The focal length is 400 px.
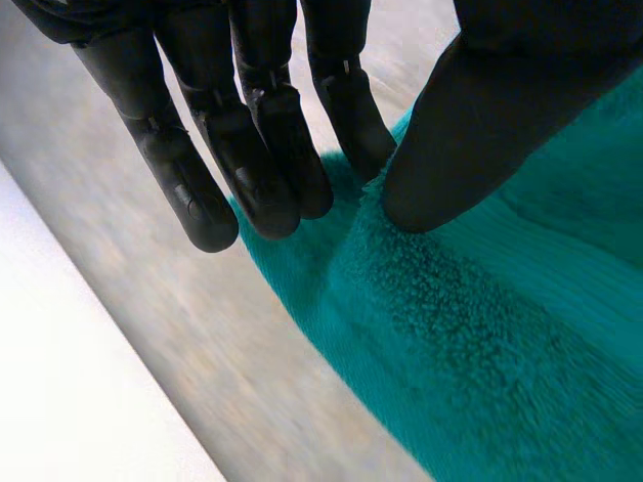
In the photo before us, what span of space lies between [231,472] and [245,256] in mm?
305

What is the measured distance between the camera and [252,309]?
59.6cm

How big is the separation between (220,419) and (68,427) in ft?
0.677

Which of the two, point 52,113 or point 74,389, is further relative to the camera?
point 52,113

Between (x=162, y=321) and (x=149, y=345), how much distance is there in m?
0.041

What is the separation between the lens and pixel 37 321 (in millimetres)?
617

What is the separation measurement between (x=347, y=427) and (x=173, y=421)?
10.17 inches

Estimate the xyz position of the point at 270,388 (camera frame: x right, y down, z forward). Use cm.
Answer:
(-7.1, 20.6, 55.9)

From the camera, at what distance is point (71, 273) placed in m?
0.688

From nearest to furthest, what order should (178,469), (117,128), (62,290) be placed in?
(178,469) → (62,290) → (117,128)

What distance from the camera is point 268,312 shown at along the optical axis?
58.7cm

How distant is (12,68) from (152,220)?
0.602 m

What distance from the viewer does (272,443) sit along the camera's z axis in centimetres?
54.1

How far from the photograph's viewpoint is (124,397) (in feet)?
1.909

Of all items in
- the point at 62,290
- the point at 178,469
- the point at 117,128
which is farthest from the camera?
the point at 117,128

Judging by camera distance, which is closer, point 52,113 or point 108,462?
point 108,462

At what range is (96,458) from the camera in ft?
1.809

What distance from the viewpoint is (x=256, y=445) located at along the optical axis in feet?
1.795

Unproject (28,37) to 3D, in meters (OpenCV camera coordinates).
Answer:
(-0.684, -0.475, 0.934)

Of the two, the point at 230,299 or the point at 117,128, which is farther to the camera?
the point at 117,128

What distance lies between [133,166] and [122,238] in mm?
137

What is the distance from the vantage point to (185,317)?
2.060 feet

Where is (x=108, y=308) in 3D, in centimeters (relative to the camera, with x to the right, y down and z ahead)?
(-36.0, 11.4, 67.3)
